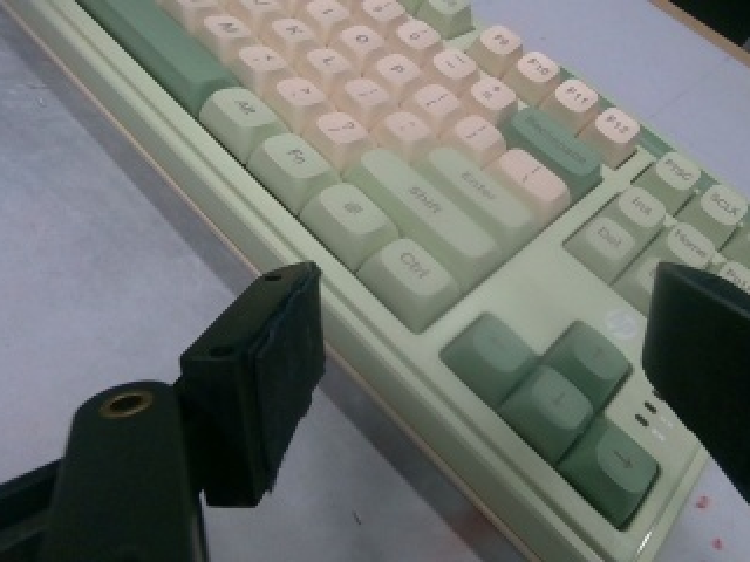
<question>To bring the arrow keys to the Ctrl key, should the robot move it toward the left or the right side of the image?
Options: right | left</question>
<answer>left</answer>
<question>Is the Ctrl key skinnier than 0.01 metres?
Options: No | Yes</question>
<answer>No</answer>
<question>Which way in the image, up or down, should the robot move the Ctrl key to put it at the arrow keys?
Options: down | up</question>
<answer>down</answer>
